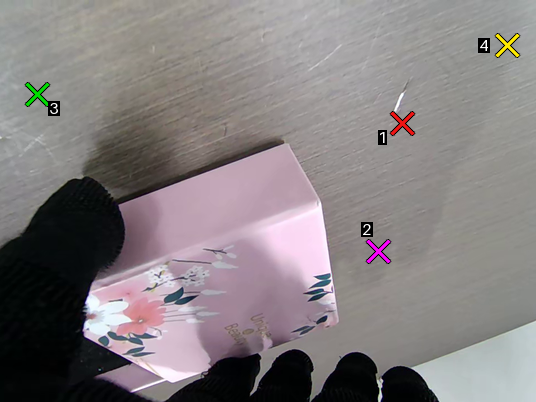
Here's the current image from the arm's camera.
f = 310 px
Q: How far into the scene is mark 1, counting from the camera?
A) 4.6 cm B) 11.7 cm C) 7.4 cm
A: B)
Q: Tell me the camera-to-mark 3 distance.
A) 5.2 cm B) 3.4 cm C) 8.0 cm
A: C)
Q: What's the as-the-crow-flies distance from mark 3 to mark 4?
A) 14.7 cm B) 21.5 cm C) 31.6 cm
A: A)
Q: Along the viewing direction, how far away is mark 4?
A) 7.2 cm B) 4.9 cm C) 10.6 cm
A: C)
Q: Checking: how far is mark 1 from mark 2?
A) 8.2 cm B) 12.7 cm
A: A)
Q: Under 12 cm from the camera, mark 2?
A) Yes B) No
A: B)
